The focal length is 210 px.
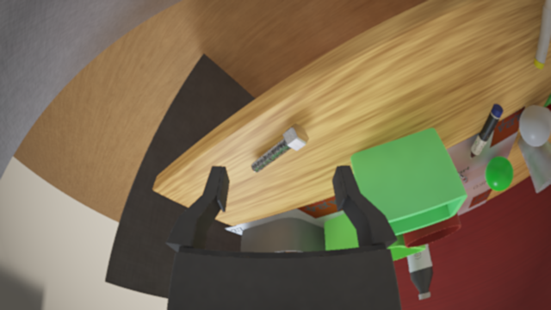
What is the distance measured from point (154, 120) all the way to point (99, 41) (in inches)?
39.65

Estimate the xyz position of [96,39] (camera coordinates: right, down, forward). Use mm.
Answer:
(-304, -197, 225)

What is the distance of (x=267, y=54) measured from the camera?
0.847 m

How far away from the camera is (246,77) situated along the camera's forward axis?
0.939m

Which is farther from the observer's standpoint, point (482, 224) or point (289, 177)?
point (482, 224)

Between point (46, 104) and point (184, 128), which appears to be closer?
point (46, 104)

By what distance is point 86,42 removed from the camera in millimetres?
197

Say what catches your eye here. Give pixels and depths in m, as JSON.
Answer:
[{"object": "bin", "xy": [410, 181], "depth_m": 0.163}, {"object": "ball", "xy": [498, 173], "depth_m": 0.186}, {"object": "marker", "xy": [486, 129], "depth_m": 0.155}, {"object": "bottle", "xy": [421, 271], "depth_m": 0.361}, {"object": "bolt", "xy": [291, 139], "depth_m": 0.174}]

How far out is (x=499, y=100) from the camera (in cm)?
13.3

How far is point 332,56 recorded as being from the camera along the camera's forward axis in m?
0.147

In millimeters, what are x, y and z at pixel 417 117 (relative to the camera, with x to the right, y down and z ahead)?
(138, -36, 168)

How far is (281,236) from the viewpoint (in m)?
0.336

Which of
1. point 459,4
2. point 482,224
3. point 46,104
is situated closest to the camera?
point 459,4

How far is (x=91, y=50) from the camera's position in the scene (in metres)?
0.234

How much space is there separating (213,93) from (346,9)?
640 millimetres

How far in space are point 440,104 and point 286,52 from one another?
79.9cm

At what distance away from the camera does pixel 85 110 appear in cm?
104.0

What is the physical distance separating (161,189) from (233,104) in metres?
0.636
